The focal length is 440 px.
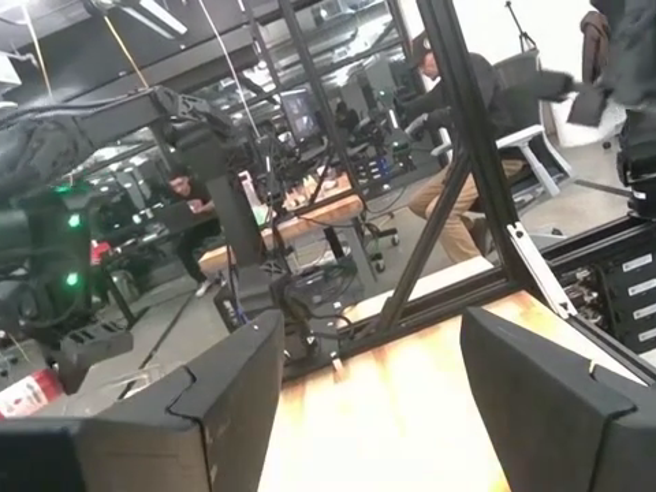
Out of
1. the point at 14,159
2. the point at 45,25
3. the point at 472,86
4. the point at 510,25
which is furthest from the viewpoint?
the point at 510,25

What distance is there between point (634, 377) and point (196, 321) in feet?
12.240

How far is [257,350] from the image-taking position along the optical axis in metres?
0.080

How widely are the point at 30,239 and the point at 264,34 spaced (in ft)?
13.117

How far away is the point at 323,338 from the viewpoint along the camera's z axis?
0.719 metres

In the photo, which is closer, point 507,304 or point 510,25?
point 507,304

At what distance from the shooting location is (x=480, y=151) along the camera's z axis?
62.2 cm

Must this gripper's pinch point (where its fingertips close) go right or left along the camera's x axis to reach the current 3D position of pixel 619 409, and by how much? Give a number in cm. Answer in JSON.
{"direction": "right", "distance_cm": 2.7}

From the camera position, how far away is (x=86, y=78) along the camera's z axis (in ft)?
13.574

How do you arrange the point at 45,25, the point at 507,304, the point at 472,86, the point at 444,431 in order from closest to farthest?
the point at 444,431 < the point at 472,86 < the point at 507,304 < the point at 45,25

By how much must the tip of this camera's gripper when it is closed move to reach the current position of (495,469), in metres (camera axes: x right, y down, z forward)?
(0.144, 0.189, 0.296)

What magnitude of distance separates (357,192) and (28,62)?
152.23 inches

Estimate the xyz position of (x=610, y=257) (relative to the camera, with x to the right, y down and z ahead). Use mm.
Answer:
(434, 18, 666)

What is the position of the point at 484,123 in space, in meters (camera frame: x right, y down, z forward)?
(0.218, -0.170, 0.612)

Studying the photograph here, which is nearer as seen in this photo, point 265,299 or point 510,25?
point 265,299

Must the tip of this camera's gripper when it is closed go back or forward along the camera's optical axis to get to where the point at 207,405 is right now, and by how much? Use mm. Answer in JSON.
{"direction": "back", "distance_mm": 48}

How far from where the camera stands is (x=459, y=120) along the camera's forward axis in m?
0.614

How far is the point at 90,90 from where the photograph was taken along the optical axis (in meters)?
4.153

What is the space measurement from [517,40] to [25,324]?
515.5 cm

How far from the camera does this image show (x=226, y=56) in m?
4.011

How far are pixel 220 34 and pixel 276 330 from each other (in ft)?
14.525

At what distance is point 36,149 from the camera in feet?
1.336

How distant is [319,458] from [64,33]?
186.98 inches

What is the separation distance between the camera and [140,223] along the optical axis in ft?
14.250

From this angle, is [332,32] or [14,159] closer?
[14,159]

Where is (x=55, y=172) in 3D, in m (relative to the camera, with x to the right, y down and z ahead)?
(-0.255, -0.068, 0.416)

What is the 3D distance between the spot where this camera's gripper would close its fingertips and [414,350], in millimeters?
567
